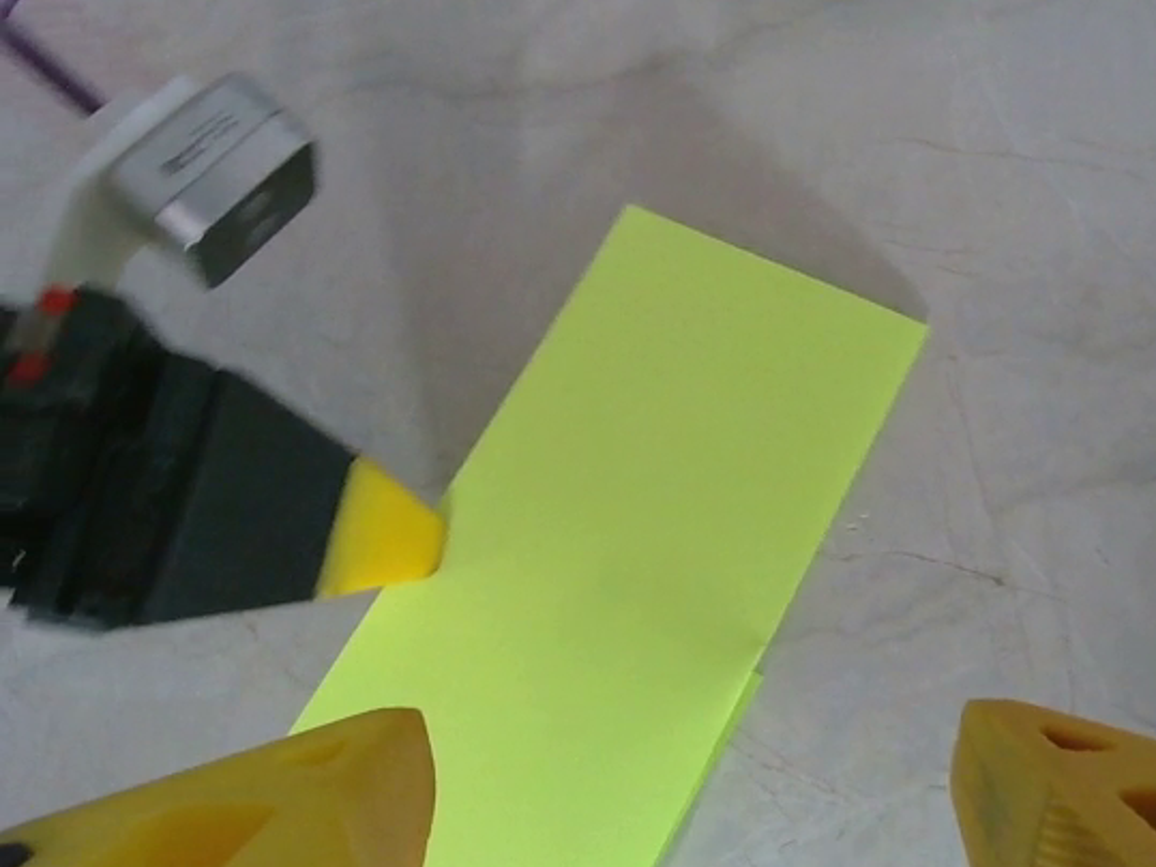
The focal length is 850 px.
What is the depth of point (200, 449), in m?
0.18
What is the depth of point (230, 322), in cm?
33.2
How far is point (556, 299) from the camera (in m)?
0.27
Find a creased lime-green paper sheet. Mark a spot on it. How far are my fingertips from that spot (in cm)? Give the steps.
Where the fingertips would meet: at (690, 752), depth ≈ 9.3 cm
Creased lime-green paper sheet: at (646, 496), depth ≈ 23.1 cm
Ahead = object depth - fingertip depth = 23.1 - 9.3 = 13.8 cm
Right of the fingertips ≈ -1.0 cm
Down from the fingertips ≈ -1.8 cm
Straight-line distance = √(ahead² + right² + down²) = √(13.8² + (-1.0)² + (-1.8)²) = 14.0 cm
